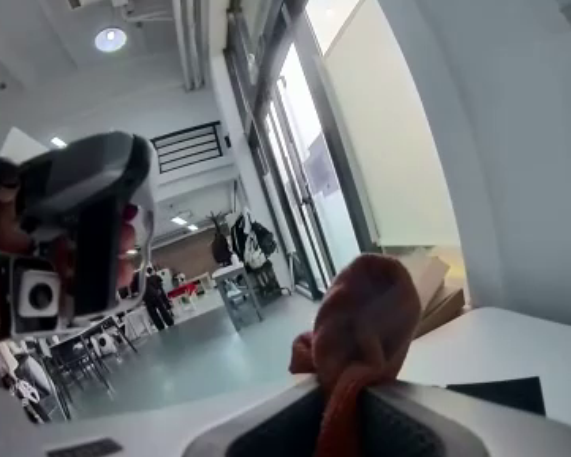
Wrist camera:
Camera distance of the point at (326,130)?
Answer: 138.9 centimetres.
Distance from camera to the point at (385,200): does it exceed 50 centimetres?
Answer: Yes.
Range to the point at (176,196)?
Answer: 484.3 centimetres.
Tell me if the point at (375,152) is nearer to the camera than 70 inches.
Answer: Yes.
